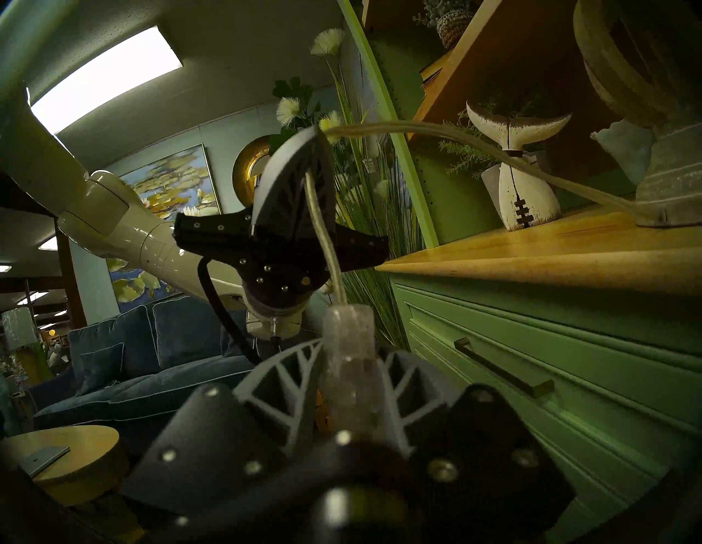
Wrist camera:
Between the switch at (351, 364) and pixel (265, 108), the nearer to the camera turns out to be the switch at (351, 364).
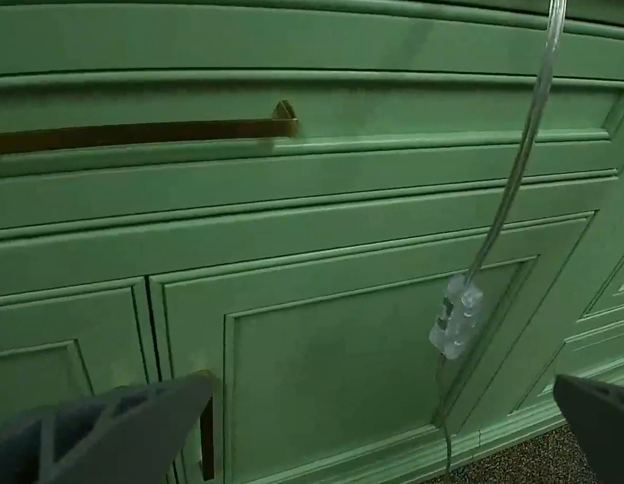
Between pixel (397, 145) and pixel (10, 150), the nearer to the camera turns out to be pixel (10, 150).
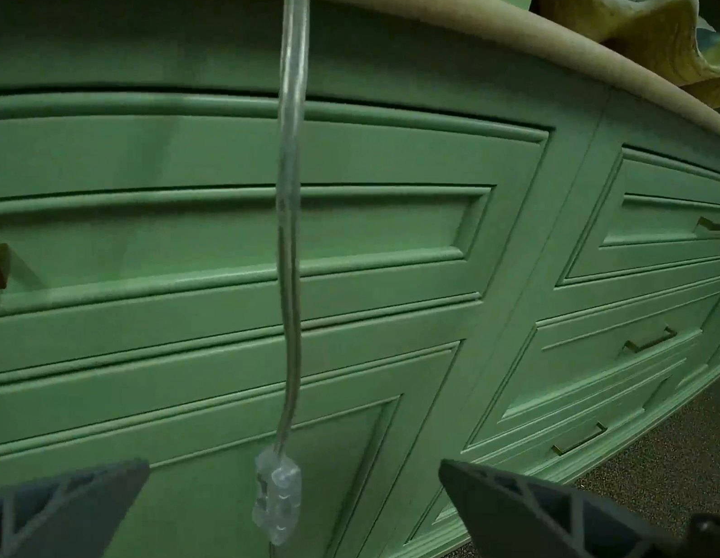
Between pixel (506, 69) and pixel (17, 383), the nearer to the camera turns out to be pixel (17, 383).
